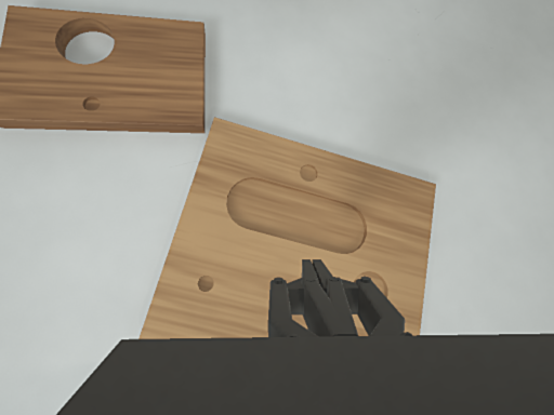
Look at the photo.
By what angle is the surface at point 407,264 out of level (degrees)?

0 degrees.

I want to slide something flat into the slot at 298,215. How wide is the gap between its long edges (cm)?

4 centimeters.

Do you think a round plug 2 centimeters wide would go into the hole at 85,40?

Yes.

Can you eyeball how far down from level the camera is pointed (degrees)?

75 degrees.

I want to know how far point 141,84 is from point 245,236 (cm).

14 centimeters.

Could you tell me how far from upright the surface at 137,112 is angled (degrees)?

90 degrees.

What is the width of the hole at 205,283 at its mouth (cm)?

1 centimeter.

